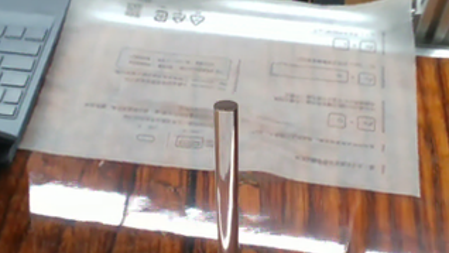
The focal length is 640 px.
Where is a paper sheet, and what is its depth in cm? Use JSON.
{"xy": [174, 45], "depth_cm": 62.0}
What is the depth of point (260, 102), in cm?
58.0
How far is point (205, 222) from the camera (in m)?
0.51
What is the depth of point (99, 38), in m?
0.62
